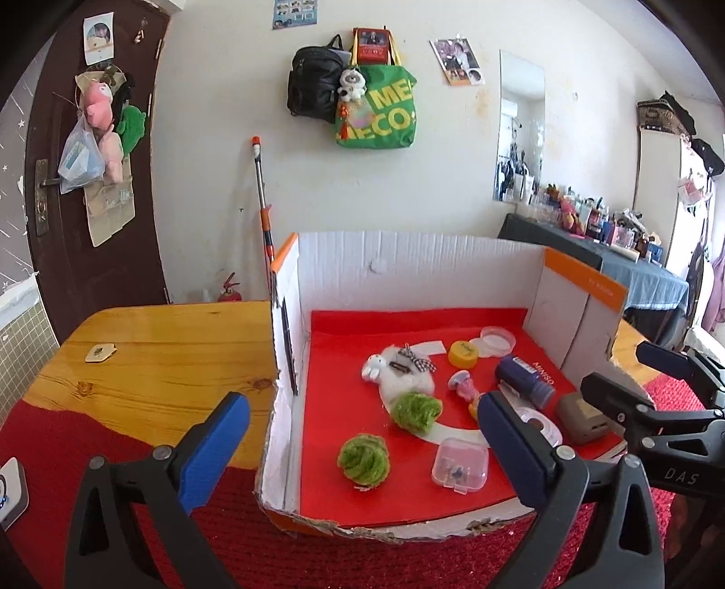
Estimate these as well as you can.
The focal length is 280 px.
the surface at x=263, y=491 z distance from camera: 9.9 cm
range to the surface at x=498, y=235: 129.1 cm
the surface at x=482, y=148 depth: 106.9 cm
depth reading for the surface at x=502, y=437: 8.4 cm
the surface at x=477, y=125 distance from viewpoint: 100.8 cm
